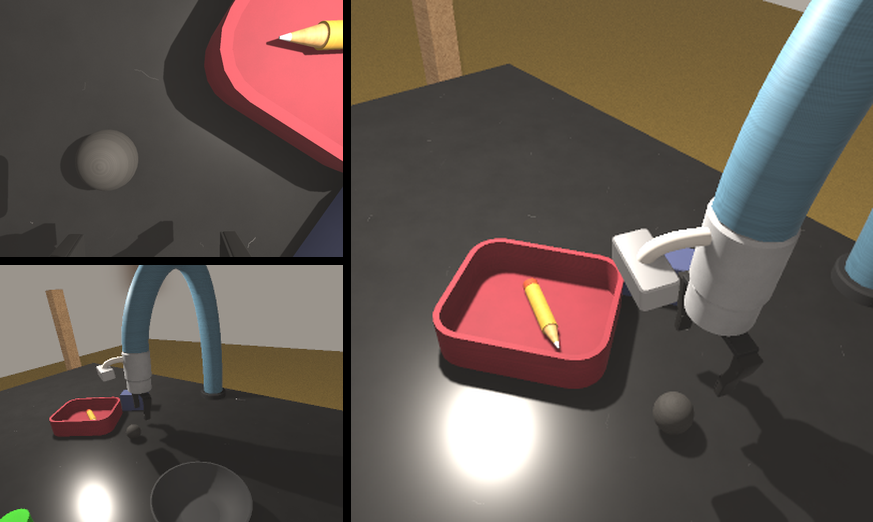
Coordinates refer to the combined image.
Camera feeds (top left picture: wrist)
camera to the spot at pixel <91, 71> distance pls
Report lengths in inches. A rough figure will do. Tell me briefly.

The camera is separated from the spot at pixel <91, 71> by 7 in.

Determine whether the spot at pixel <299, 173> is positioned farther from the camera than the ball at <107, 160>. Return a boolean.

true

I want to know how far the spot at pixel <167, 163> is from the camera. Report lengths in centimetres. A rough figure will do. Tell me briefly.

The z-distance from the camera to the spot at pixel <167, 163> is 18 cm.

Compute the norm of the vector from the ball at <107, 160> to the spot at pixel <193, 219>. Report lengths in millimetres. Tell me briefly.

The Euclidean distance from the ball at <107, 160> to the spot at pixel <193, 219> measures 88 mm.

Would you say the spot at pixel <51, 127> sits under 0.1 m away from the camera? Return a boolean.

false

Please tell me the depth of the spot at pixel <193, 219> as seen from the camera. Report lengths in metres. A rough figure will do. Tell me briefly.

The z-distance from the camera to the spot at pixel <193, 219> is 0.18 m.

